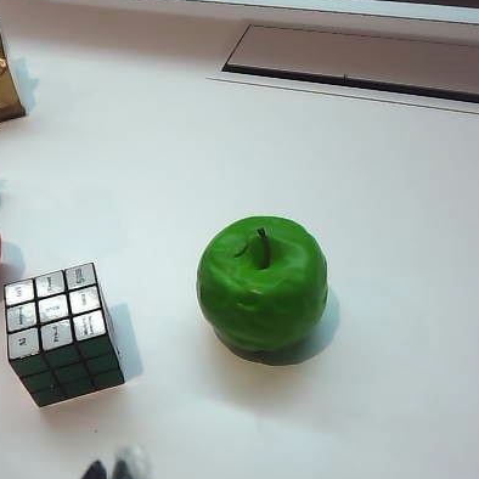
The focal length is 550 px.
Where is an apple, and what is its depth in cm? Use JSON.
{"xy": [263, 266], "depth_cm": 31.7}
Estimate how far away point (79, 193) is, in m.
0.474
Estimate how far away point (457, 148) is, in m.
0.451
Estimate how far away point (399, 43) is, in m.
0.556
